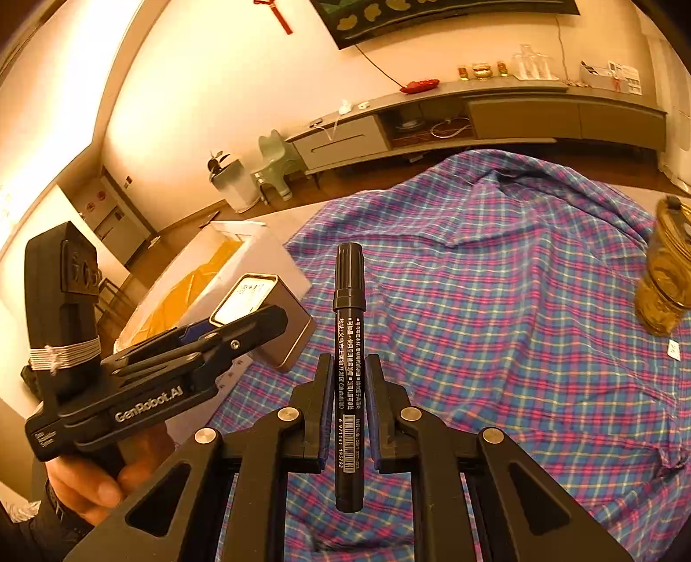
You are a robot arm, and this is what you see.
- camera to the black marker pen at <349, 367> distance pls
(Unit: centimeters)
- 11.1 cm
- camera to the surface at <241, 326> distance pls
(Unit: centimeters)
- 13.6 cm
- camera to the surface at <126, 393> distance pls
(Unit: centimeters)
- 7.3 cm
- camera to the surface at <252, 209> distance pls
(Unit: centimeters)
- 231.5 cm
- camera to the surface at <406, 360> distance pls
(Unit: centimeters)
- 25.1 cm
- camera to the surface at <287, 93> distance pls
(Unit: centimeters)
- 161.1 cm
